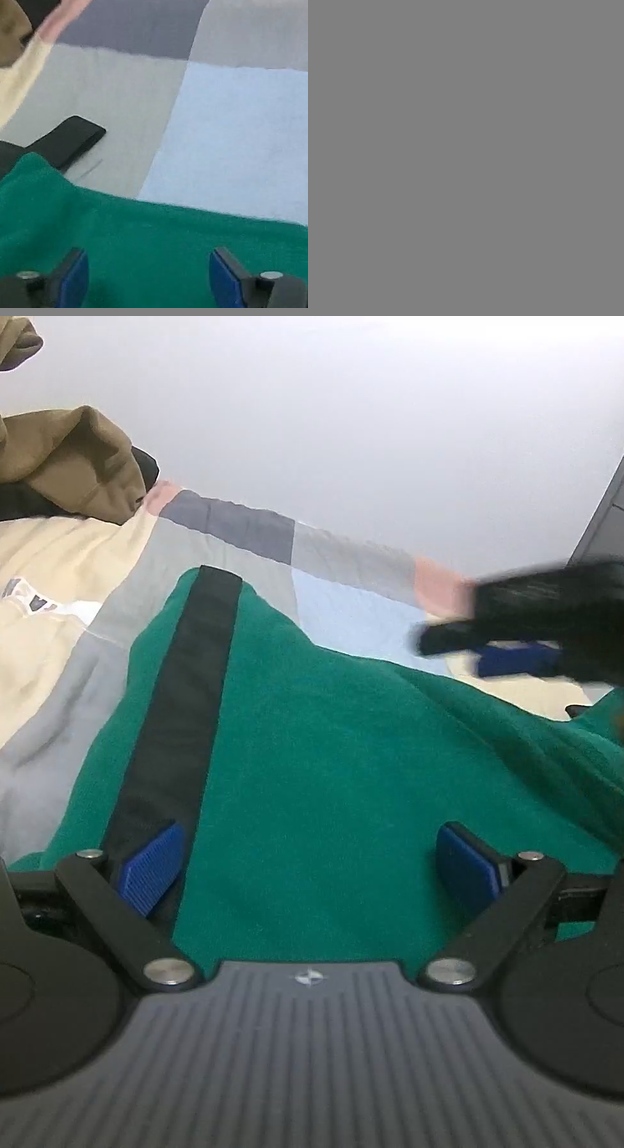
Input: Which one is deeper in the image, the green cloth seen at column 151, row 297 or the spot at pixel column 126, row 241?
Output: spot at pixel column 126, row 241
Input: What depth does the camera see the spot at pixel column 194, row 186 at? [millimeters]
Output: 289
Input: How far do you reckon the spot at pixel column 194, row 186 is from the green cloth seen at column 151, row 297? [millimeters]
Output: 103
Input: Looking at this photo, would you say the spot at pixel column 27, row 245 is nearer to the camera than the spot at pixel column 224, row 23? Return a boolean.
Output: True
